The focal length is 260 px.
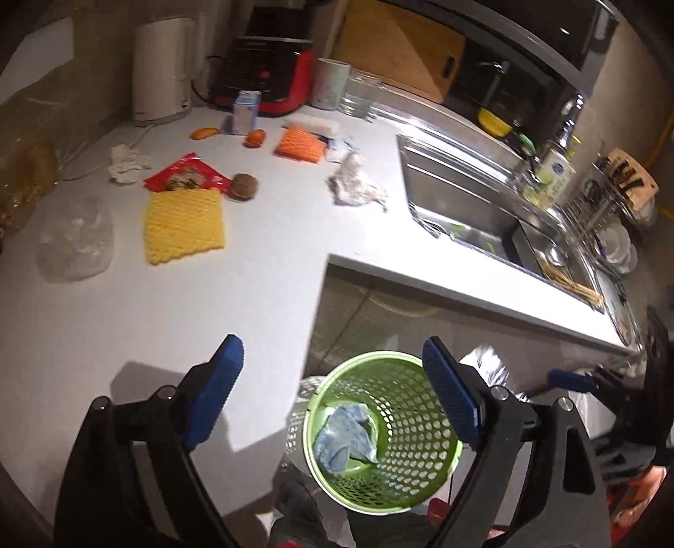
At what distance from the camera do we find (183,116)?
435 millimetres

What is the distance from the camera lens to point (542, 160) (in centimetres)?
55.2

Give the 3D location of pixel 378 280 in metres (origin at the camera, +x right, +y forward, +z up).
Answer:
(0.057, 0.318, -0.008)

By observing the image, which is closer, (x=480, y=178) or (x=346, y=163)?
(x=346, y=163)

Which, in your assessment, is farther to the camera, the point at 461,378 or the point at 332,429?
the point at 332,429

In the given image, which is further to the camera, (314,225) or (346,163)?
(346,163)

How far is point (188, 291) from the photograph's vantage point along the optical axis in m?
0.22

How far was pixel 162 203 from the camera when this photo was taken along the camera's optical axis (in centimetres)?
24.2

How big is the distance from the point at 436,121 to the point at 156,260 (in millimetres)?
776

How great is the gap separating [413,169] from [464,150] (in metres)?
0.21

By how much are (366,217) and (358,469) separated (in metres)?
0.53

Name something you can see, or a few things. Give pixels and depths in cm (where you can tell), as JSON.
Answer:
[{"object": "kettle", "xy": [162, 72]}, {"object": "clear bag", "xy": [76, 245]}, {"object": "blue cloth", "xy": [346, 439], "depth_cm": 50.6}, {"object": "red wrapper", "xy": [185, 177], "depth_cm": 29.7}, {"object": "steel sink", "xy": [464, 207], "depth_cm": 71.5}, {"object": "orange foam net", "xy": [301, 146]}]

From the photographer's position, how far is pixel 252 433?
16.2cm

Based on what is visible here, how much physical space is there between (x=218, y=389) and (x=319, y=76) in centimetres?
68.0

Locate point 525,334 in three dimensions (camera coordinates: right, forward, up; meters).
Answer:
(0.362, 0.379, -0.113)

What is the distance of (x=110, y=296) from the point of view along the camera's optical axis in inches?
7.35

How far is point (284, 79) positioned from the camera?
42.5 centimetres

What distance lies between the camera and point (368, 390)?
0.52m
